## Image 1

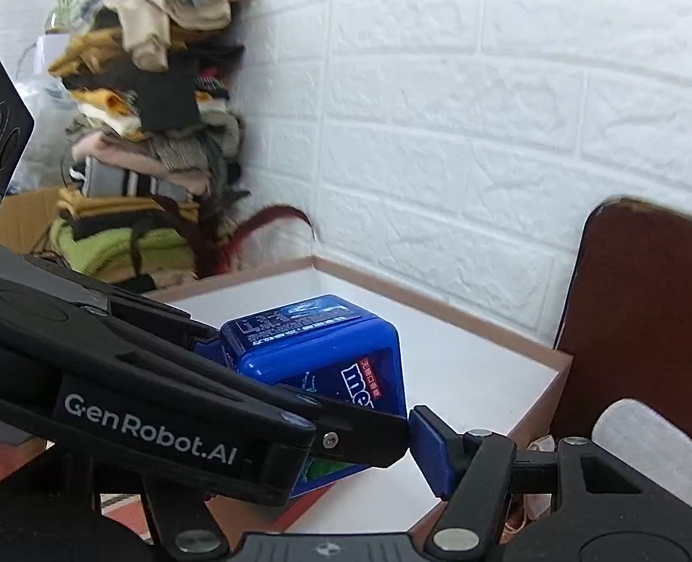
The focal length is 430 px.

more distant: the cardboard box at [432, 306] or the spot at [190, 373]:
the cardboard box at [432, 306]
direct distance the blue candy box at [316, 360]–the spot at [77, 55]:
64.6 centimeters
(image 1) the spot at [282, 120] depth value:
55.2 centimeters
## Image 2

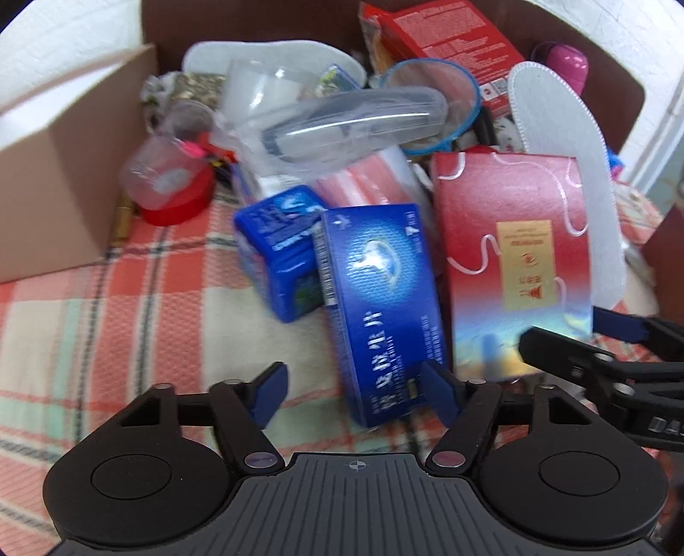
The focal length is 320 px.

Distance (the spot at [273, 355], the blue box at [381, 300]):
7.3 centimeters
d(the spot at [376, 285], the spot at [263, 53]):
31.9 centimeters
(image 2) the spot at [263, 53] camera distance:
28.1 centimeters
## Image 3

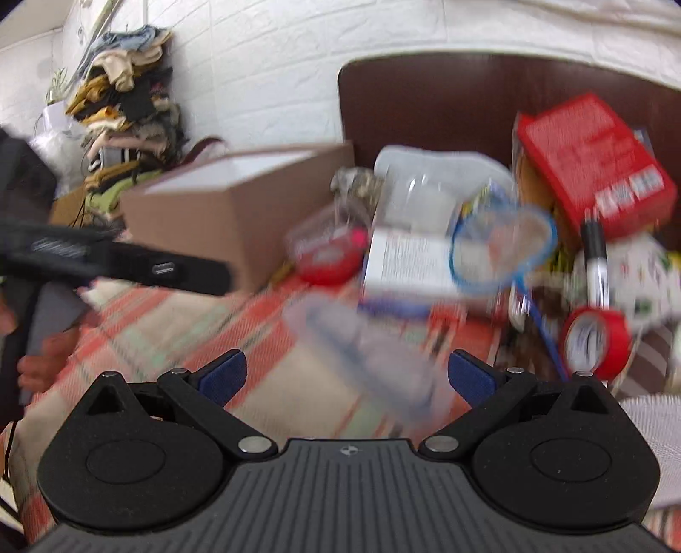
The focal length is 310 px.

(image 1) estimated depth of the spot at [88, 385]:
6.8 centimeters
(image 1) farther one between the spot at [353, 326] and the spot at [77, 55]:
the spot at [77, 55]
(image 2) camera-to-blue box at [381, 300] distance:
15.5 centimeters
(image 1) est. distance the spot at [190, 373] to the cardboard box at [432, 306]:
32.8 centimeters
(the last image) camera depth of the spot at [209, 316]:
31.4 centimeters
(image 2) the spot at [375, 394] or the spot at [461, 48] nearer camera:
the spot at [375, 394]
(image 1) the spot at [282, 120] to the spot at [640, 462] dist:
54.4 centimeters
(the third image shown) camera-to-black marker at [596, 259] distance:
16.3 centimeters
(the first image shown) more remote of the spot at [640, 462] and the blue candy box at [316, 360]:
the spot at [640, 462]
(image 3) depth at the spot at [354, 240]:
36.1 centimeters
